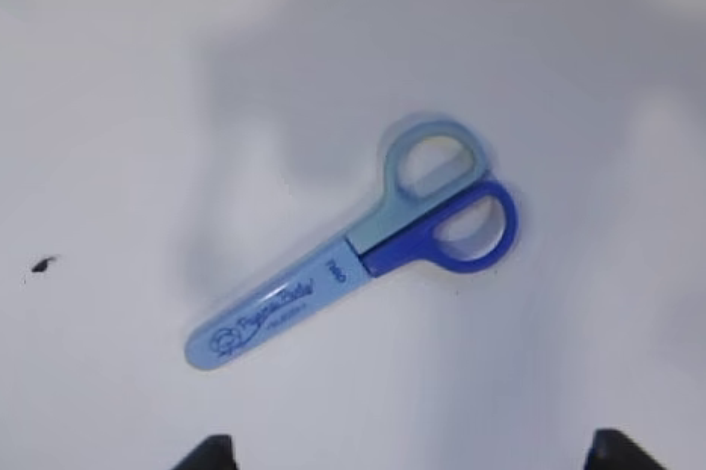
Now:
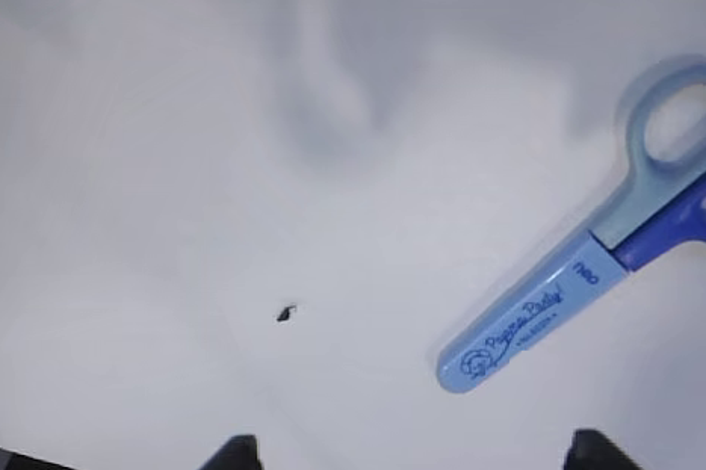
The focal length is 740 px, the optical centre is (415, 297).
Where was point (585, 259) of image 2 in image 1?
[337, 258]
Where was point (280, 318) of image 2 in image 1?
[35, 268]
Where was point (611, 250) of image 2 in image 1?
[360, 255]
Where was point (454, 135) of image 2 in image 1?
[243, 130]
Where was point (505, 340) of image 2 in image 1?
[256, 323]
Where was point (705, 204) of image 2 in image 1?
[437, 233]
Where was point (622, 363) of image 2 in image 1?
[355, 365]
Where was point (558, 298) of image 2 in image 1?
[309, 290]
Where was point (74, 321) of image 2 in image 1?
out of view
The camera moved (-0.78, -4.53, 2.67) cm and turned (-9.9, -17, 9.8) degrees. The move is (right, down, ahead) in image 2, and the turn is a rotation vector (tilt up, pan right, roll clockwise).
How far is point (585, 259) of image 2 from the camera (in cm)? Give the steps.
In image 1: (337, 258)
Lens distortion: small
Corrected for the turn = (337, 258) rotated by (9.9, 17, -9.8) degrees = (542, 121)
Shift in y = 121 - 259 = -138 px
Pixels from centre = 121 - 297 = -176 px
Depth = (focal length * move down - pixels from centre * move ahead) / shift = (740 * (-4.53) - (-176) * 2.67) / (-138) = (-3352.2 - (-469.92)) / (-138) = -2882.28 / (-138) = 20.9 cm
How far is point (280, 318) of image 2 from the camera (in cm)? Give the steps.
In image 1: (35, 268)
Lens distortion: small
Corrected for the turn = (35, 268) rotated by (9.9, 17, -9.8) degrees = (268, 189)
Shift in y = 189 - 318 = -129 px
Pixels from centre = 189 - 297 = -108 px
Depth = (focal length * move down - pixels from centre * move ahead) / shift = (740 * (-4.53) - (-108) * 2.67) / (-129) = (-3352.2 - (-288.36)) / (-129) = -3063.84 / (-129) = 23.8 cm
